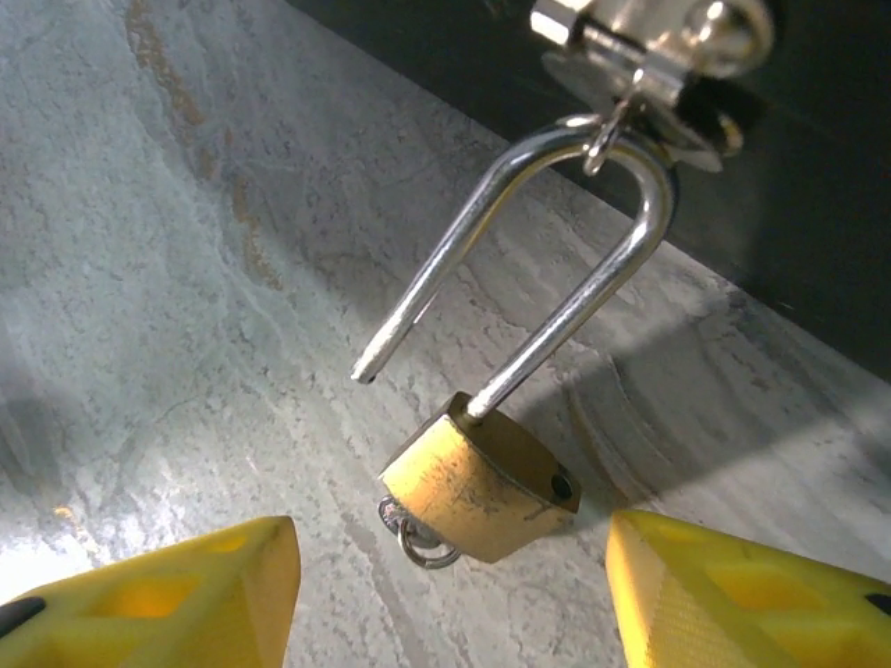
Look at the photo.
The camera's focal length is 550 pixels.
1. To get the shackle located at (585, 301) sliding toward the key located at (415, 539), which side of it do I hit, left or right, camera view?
right
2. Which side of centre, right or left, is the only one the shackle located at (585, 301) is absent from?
left
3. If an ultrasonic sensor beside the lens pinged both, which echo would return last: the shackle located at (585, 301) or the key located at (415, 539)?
the key
